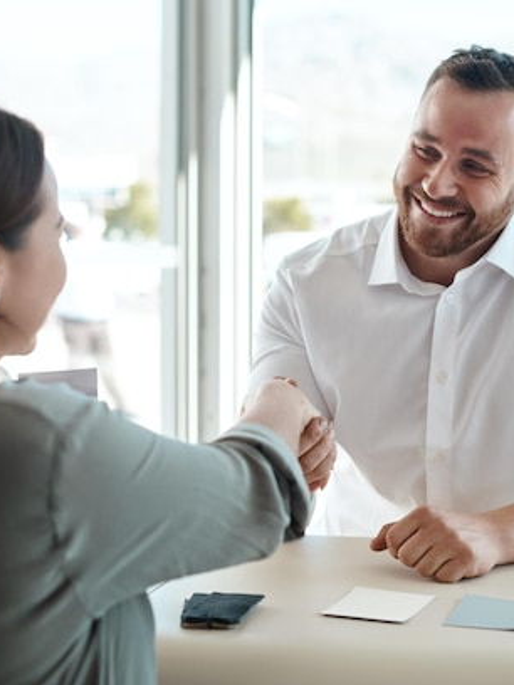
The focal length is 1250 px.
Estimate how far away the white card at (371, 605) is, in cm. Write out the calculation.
Endpoints: (322, 614), (433, 597)
Real span: about 16.4 cm
Apparent span = sqrt((433 - 322)^2 + (614 - 597)^2) = 112 px
Depth = focal length * real span / apparent span = 1250 * 16.4 / 112 = 183.0 cm
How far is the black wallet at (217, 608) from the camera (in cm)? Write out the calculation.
Endpoints: (184, 600), (261, 600)
Real span: about 10.8 cm
Apparent span = 261 - 184 = 77 px
Depth = focal length * real span / apparent span = 1250 * 10.8 / 77 = 175.3 cm
